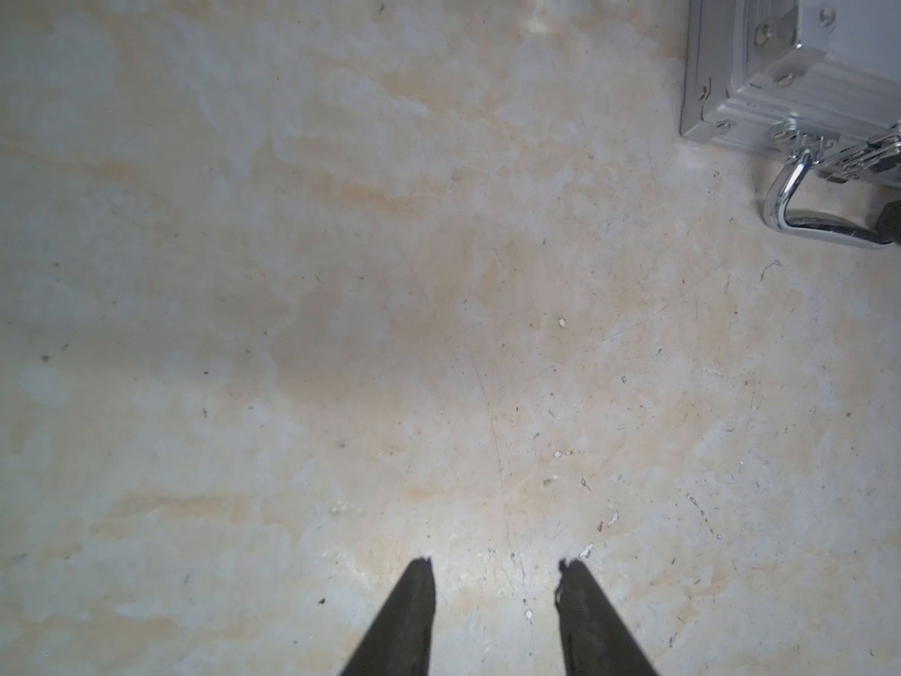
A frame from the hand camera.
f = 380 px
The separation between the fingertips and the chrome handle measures 26 cm.
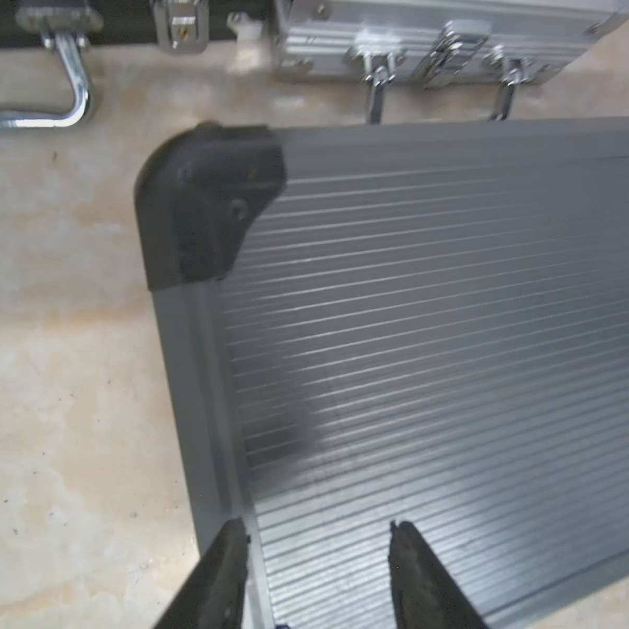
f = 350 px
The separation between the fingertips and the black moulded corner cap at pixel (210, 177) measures 10 cm.
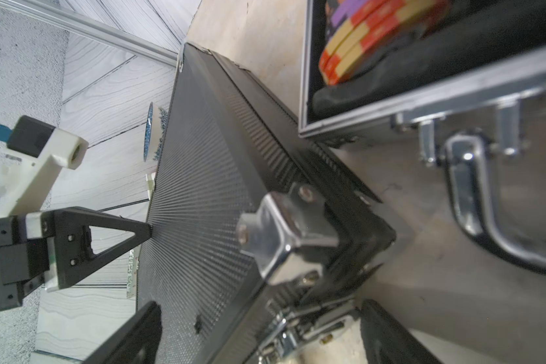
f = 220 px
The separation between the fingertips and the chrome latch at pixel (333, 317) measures 3 cm.
